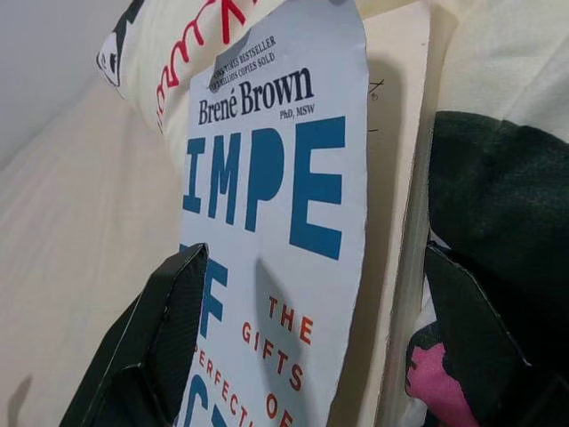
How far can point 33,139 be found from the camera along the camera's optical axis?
2.982ft

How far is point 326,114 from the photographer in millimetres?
103

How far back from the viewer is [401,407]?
0.346 ft

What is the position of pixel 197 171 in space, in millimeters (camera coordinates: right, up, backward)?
(-46, 20, -188)

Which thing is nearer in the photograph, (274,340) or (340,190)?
(340,190)

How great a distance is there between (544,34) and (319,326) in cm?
8.9

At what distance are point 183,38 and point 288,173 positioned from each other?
0.176m

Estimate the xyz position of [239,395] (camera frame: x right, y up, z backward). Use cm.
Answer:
(-1.8, -7.4, -14.2)

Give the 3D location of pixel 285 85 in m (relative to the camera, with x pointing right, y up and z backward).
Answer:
(0.000, 0.041, -0.121)

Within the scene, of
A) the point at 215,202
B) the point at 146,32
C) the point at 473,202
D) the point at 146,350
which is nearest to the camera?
the point at 146,350

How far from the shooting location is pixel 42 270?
0.470 metres

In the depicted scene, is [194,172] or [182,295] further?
[194,172]

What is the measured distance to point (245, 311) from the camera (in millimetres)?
144

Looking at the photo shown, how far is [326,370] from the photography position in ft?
0.329

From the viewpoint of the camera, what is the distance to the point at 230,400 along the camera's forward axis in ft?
0.484

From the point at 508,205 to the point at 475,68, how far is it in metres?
0.038

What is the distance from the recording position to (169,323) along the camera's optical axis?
3.03 inches

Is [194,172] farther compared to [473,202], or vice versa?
[194,172]

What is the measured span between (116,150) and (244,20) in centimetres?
37.3

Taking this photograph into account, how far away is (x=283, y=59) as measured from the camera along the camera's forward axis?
12.2cm

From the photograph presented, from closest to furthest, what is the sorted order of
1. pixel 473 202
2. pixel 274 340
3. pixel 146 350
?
pixel 146 350
pixel 473 202
pixel 274 340

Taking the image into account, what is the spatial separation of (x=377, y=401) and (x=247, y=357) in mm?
56
